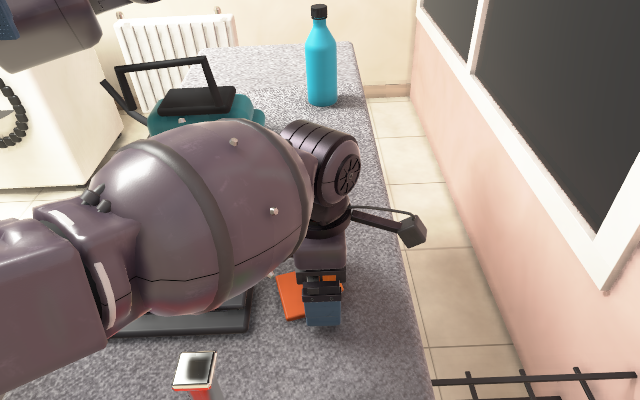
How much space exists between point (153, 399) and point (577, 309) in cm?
100.1

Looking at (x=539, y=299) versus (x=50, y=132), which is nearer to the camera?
(x=539, y=299)

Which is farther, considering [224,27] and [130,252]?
[224,27]

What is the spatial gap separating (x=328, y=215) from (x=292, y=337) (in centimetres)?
16.5

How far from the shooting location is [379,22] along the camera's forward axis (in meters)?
2.549

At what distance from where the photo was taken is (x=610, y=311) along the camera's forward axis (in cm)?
90.7

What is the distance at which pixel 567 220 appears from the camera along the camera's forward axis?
3.342ft

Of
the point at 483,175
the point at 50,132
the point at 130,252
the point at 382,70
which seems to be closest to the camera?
the point at 130,252

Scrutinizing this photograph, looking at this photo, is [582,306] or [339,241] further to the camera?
[582,306]

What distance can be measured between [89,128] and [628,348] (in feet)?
7.786

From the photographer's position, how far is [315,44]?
834 millimetres

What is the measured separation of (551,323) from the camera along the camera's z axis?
115.2cm

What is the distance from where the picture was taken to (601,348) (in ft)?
3.094

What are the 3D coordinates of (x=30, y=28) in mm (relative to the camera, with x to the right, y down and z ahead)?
(-418, -248, 607)

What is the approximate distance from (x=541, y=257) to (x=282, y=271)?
0.929 metres

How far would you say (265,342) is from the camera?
47.6 cm

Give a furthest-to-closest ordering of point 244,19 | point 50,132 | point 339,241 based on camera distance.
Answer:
point 244,19 → point 50,132 → point 339,241

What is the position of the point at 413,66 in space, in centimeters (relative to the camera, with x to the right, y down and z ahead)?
(59.9, -85.6, 269.3)

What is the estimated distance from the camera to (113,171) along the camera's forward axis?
0.243 meters

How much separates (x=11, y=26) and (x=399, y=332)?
1.880ft

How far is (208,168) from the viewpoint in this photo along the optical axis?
24.8cm

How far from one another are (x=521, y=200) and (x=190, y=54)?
69.19 inches

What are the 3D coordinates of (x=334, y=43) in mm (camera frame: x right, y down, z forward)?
(29, -316, 847)
